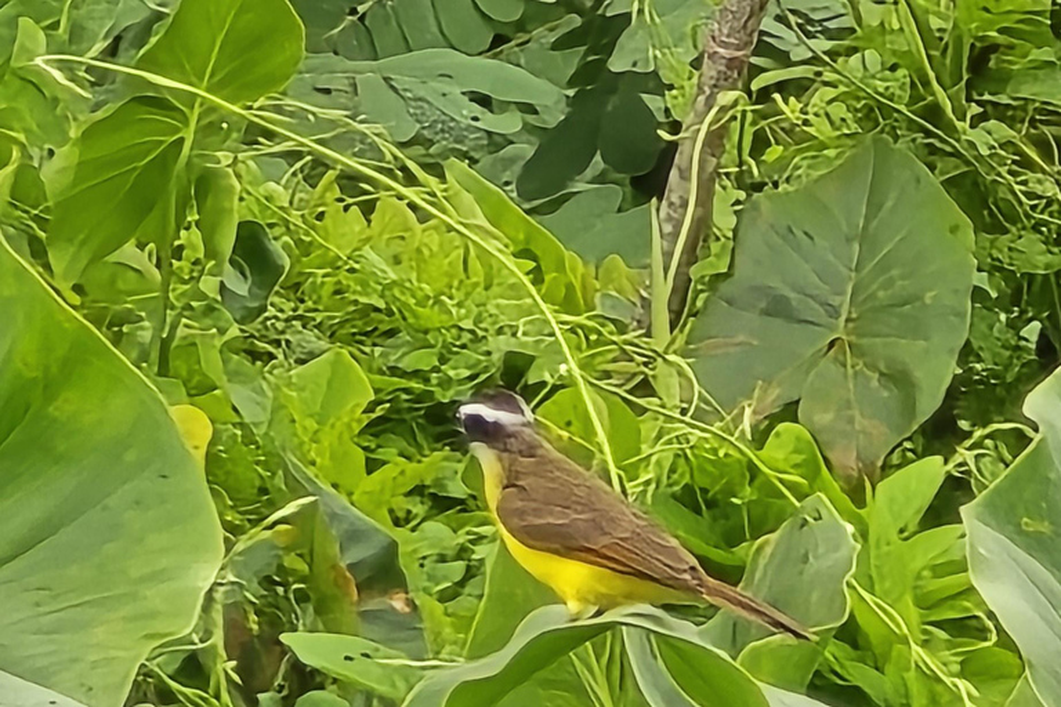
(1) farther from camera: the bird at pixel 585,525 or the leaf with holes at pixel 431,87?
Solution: The leaf with holes is the more distant one.
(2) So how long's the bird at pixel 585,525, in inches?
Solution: Looks like 7.0 in.
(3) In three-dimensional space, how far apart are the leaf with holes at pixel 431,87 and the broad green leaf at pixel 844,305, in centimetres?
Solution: About 31.9 cm, straight-line.
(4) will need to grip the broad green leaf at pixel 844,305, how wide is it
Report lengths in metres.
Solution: I'd say 0.154 m.
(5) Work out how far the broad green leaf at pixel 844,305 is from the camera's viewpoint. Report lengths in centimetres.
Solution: Roughly 112.2 cm from the viewpoint.
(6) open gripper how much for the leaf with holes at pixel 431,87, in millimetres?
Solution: Something like 58 mm.
